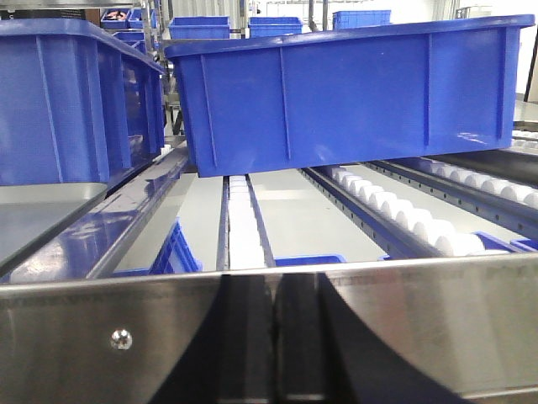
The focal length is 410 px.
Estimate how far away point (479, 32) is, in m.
0.534
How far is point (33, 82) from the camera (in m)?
0.385
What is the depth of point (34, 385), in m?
0.159
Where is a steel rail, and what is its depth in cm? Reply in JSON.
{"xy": [102, 329], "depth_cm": 16.6}
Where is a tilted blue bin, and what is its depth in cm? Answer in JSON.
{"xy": [353, 93], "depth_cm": 54.8}
